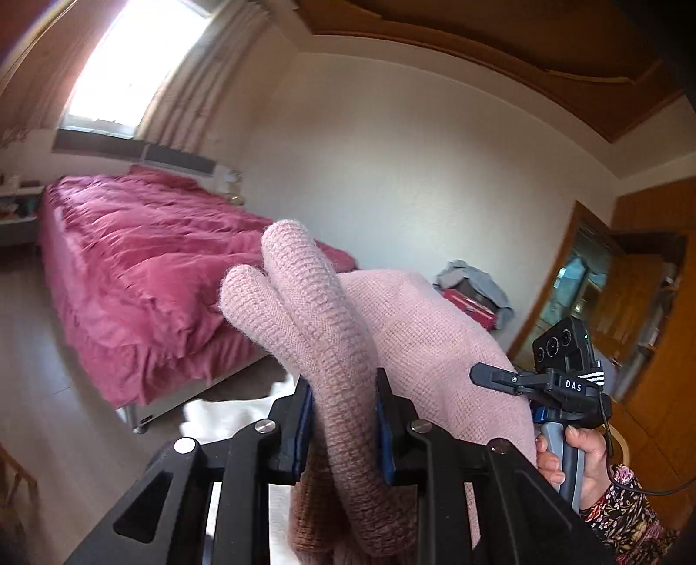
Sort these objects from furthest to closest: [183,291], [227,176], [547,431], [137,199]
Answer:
[227,176]
[137,199]
[183,291]
[547,431]

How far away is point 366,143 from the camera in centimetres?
240.8

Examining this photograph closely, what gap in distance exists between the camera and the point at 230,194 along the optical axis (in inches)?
110.81

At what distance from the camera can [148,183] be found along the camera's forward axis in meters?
1.484

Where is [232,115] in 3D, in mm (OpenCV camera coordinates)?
(-1265, -2120, 2295)

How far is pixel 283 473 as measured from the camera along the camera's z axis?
2.74 inches

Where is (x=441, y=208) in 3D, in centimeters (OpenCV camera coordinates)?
(92.9, -89.5, 231.6)

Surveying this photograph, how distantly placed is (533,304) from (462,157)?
1.603 meters

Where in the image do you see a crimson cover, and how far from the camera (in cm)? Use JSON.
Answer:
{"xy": [144, 261], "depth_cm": 56.7}

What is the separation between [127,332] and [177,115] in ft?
8.035

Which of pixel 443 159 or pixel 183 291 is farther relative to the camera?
pixel 443 159

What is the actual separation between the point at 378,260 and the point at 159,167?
7.762 ft

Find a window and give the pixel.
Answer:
[131,65]

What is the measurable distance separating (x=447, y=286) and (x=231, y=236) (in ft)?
5.553

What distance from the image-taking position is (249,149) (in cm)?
280.9

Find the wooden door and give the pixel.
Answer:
(609, 296)

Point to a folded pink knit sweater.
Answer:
(413, 348)

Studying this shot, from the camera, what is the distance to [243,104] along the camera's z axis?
7.644 ft

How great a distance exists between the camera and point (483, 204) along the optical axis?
2182mm

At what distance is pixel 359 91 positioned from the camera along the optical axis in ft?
7.548

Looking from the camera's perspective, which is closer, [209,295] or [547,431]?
[547,431]
